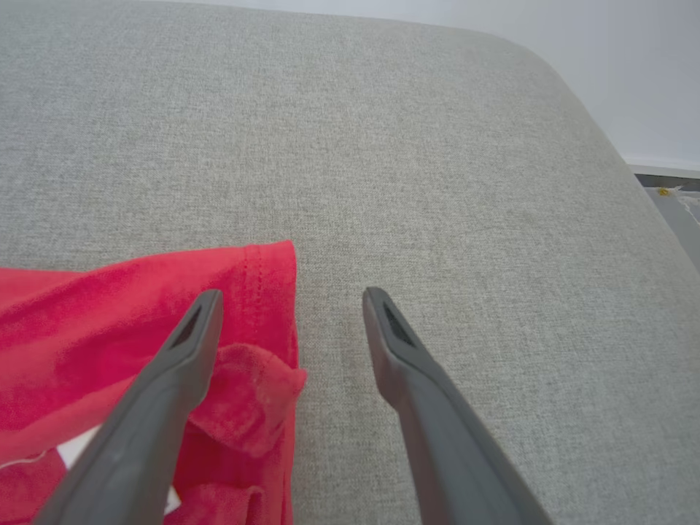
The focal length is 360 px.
> how far is it point [694, 224] to point [601, 110]
Give it in metres.
0.393 meters
> So is point [601, 110] further from the camera than 0.88 meters, would you say? (yes/no)
no
> Which has more distance from the camera: point [694, 224] or point [143, 481]?
point [694, 224]
> Along the viewing direction, how far away is point [664, 44]? Give it in metres.
0.597 meters
